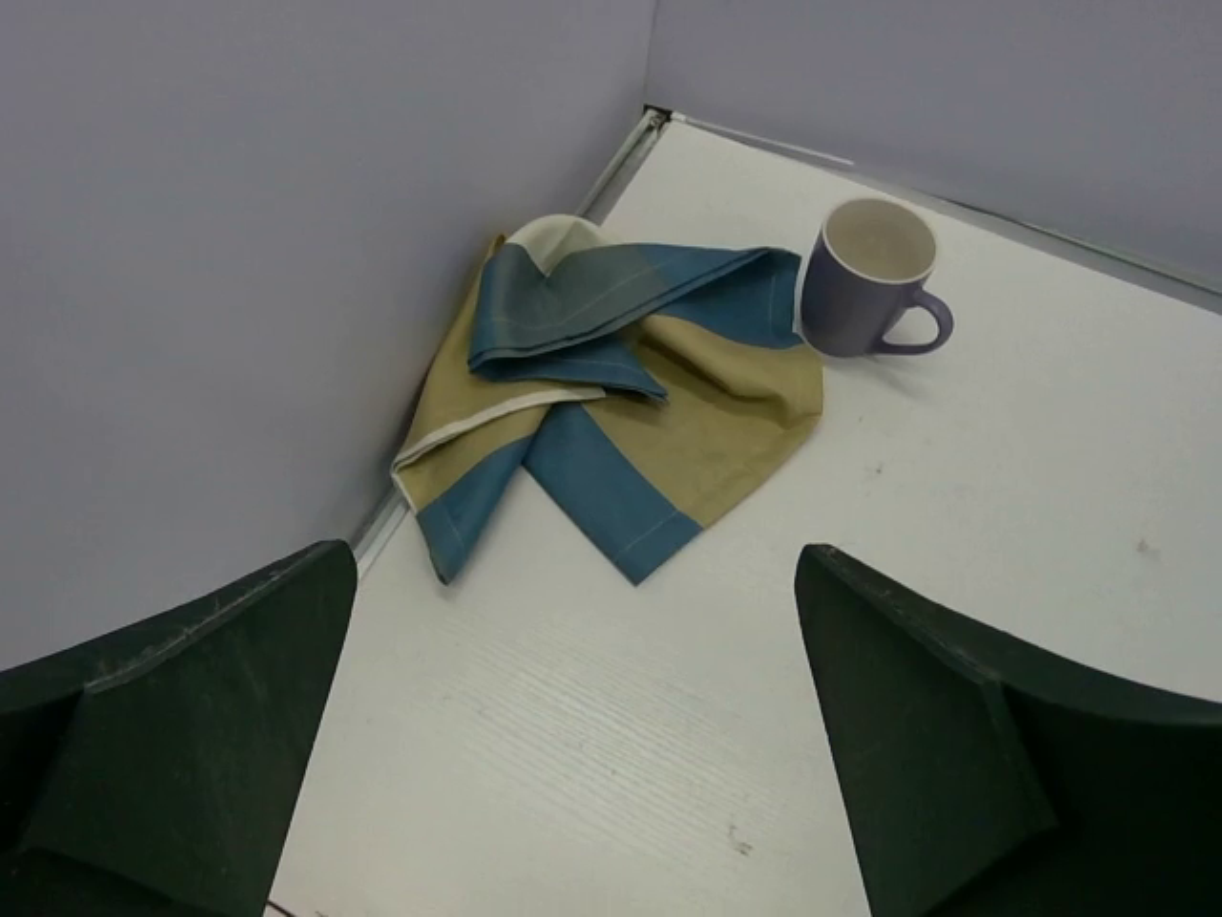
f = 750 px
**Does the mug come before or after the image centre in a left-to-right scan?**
After.

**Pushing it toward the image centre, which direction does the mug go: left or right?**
Left.

